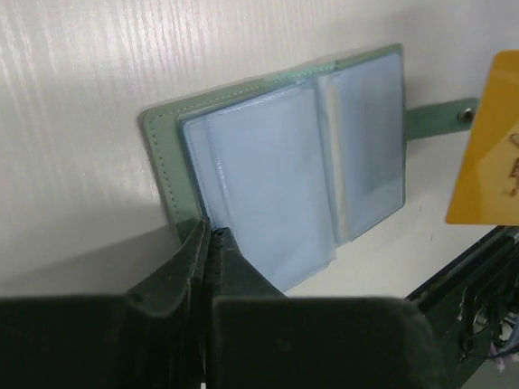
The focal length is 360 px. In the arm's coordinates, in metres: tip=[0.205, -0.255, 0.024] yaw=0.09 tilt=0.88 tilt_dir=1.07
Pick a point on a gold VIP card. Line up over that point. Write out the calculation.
Gold VIP card: at (485, 195)
Going straight down, the gripper lands at: (204, 229)
Offset right in the image ≈ 0.123 m
Offset up in the image ≈ 0.011 m
Image right, in the arm's axes = (cos(yaw), sin(yaw)) = (cos(0.09), sin(0.09)) = (0.996, 0.090)
Image up, in the arm's axes = (-sin(yaw), cos(yaw)) = (-0.090, 0.996)
Move = offset right × image right + offset up × image up = 0.123 × (0.996, 0.090) + 0.011 × (-0.090, 0.996) = (0.122, 0.022) m
Goal = tip + move = (0.205, -0.255) + (0.122, 0.022) = (0.327, -0.233) m
Distance to move = √(0.122² + 0.022²) = 0.124 m
Lined up before moving (within 0.02 m)? 0.124 ≥ 0.02, so no
